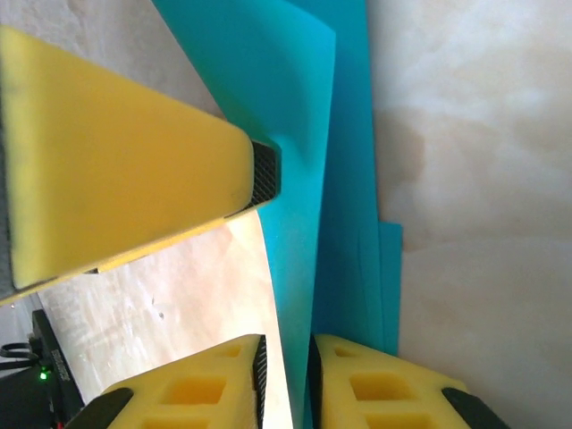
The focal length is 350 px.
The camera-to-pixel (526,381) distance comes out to 0.063 meters.
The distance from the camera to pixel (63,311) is 0.327 meters.
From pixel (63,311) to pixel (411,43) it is 0.369 meters.
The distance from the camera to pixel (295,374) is 0.095 meters.
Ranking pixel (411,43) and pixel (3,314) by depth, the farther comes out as pixel (3,314).
